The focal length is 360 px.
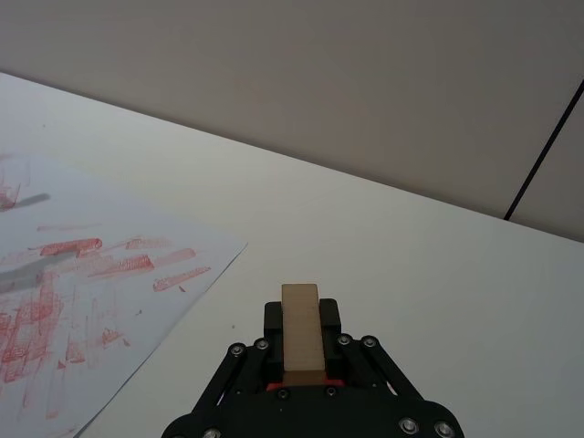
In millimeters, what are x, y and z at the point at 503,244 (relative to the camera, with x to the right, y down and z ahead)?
(195, 23, 332)

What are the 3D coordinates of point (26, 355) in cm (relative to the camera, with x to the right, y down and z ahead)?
(-15.5, 7.9, 20.6)

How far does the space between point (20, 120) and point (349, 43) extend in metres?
0.384

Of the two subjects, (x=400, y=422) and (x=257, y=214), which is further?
(x=257, y=214)

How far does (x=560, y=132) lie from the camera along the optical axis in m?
0.319

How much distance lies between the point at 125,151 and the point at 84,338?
231 millimetres

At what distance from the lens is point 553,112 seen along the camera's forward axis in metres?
0.314

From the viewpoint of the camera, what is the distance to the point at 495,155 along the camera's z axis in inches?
13.69

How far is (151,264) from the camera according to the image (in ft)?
0.889

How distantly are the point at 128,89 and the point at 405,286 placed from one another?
1.357 ft

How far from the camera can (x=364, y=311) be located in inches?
10.24

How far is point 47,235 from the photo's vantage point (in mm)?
281

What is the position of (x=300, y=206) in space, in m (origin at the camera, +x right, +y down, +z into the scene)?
(0.006, -0.012, 0.344)

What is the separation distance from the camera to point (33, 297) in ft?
0.777

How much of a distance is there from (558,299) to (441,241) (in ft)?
0.329

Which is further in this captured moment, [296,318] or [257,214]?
[257,214]

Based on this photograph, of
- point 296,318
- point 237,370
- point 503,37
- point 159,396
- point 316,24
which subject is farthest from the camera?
point 316,24

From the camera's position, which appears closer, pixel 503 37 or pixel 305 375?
pixel 305 375

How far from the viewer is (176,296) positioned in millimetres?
252

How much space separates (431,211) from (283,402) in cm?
29.7

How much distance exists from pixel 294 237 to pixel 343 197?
8.1 cm

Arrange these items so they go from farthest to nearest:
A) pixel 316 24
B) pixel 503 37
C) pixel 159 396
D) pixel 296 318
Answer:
pixel 316 24 → pixel 503 37 → pixel 159 396 → pixel 296 318

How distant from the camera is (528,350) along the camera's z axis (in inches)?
9.77
